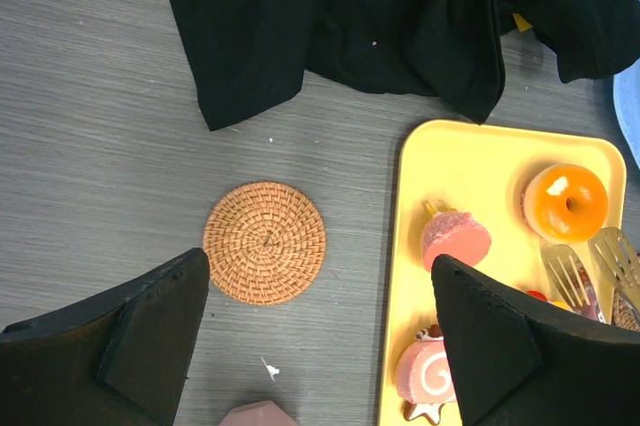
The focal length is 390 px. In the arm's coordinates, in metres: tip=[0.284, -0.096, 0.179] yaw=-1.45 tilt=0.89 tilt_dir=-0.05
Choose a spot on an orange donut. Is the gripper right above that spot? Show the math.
Orange donut: at (566, 194)
Going straight down, the gripper lands at: (279, 238)
Gap right in the picture ≈ 0.235 m
Gap up in the picture ≈ 0.036 m
Picture right, in the arm's axes = (cos(yaw), sin(yaw)) = (cos(-1.45), sin(-1.45)) = (0.121, -0.993)
Picture up, in the arm's axes = (-sin(yaw), cos(yaw)) = (0.993, 0.121)
Move = gap right × picture right + gap up × picture up = 0.235 × (0.121, -0.993) + 0.036 × (0.993, 0.121) = (0.064, -0.229) m
Goal = tip + move = (0.284, -0.096) + (0.064, -0.229) = (0.348, -0.325) m
Length of the move = √(0.064² + (-0.229)²) = 0.238 m
Lined up (within 0.02 m)? 0.238 ≥ 0.02, so no
